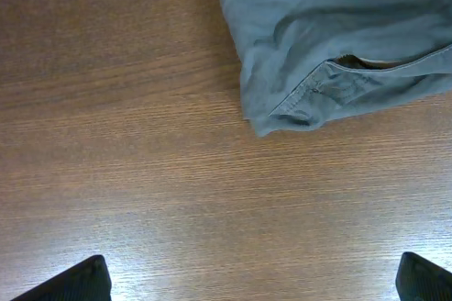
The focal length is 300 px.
left or right for the dark navy garment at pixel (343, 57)
Tell me briefly.
Answer:
Right, I think.
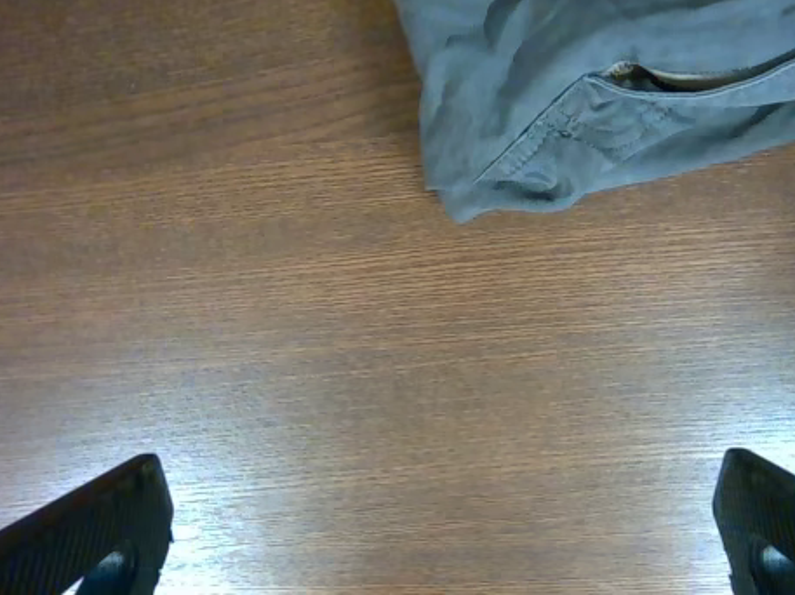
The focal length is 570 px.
left or right for the dark navy garment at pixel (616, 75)
Tell me briefly.
Answer:
Right, I think.
